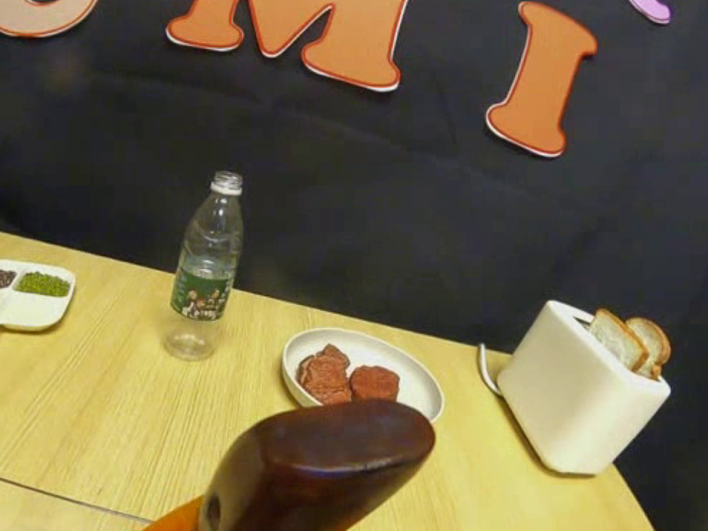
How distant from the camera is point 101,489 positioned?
0.269 meters

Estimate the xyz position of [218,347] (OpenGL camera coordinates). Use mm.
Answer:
(-161, -112, -529)

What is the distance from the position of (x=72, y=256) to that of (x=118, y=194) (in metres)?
0.150

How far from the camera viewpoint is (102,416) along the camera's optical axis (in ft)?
1.138

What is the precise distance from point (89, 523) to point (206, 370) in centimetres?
25.0

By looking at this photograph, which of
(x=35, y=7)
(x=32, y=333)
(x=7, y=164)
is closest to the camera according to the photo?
(x=32, y=333)

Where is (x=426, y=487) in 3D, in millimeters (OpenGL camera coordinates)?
(82, -235, -396)

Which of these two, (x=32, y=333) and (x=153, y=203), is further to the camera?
(x=153, y=203)

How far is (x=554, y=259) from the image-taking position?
0.823 meters

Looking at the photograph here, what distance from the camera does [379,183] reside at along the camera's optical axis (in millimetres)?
741

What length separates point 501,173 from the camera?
74.8 centimetres

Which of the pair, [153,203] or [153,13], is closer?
[153,13]

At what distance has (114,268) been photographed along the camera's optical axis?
0.649 metres

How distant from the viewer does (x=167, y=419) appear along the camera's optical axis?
37.7 cm

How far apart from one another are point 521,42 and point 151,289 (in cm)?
75.1

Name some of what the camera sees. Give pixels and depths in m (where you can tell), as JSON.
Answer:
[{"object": "water bottle", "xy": [206, 269]}, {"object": "white toaster", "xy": [583, 384], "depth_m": 0.477}, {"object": "wooden spoon", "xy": [307, 477], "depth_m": 0.063}, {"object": "wooden table", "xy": [87, 420], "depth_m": 0.334}]

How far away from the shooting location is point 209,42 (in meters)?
0.616

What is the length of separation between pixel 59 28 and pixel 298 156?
1.586 ft
